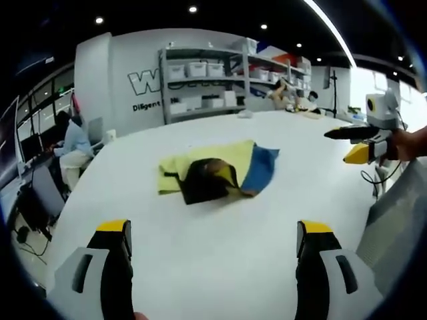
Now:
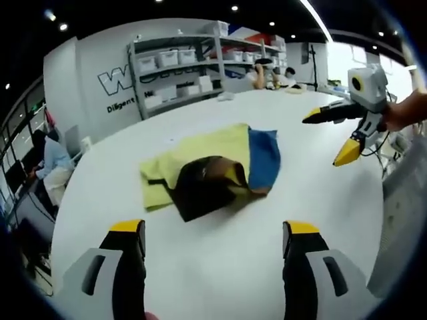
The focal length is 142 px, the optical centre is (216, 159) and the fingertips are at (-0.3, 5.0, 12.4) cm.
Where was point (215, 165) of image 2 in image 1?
[216, 166]
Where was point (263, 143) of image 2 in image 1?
[262, 158]
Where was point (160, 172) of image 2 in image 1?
[175, 168]
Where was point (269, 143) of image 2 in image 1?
[268, 158]
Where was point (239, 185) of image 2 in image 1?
[234, 186]
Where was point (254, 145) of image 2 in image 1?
[255, 158]
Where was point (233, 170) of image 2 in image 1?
[230, 173]
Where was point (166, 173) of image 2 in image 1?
[179, 169]
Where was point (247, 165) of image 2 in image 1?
[244, 172]
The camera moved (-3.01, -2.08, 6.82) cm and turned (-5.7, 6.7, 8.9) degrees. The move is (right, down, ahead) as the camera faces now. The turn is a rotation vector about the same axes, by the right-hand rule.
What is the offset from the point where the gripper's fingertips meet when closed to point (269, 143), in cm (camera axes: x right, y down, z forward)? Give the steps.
Same point in image 1: (268, 158)
Lens distortion: small
Corrected for the turn = (268, 158) rotated by (5.7, -6.7, -8.9) degrees = (248, 138)
Shift in x = 248 − 269 = -21 px
Pixels from centre = 248 − 216 = 32 px
Depth = (focal length × move right − pixels from centre × move ahead) / shift = (142 × (-3.01) − 32 × 6.82) / (-21) = (-427.42 − 218.24) / (-21) = -645.66 / (-21) = 30.7 cm
Right of the camera ≈ 12.1 cm
Down from the camera ≈ -3.8 cm
Offset = (right, down, depth) − fingertips = (12.1, -3.8, 30.7) − (-0.3, 5.0, 12.4) = (12.4, -8.8, 18.3) cm
Is that point where the fingertips would close? no
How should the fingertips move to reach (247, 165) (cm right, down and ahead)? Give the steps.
Same point in image 1: (244, 172)
Lens distortion: small
Corrected for the turn = (244, 172) rotated by (5.7, -6.7, -8.9) degrees = (228, 155)
Shift in x = 228 − 247 = -19 px
Pixels from centre = 228 − 216 = 12 px
Depth = (focal length × move right − pixels from centre × move ahead) / shift = (142 × (-3.01) − 12 × 6.82) / (-19) = (-427.42 − 81.84) / (-19) = -509.26 / (-19) = 26.8 cm
Right of the camera ≈ 6.0 cm
Down from the camera ≈ 1.1 cm
Offset = (right, down, depth) − fingertips = (6.0, 1.1, 26.8) − (-0.3, 5.0, 12.4) = (6.3, -3.9, 14.4) cm
Is that point where the fingertips would close? no
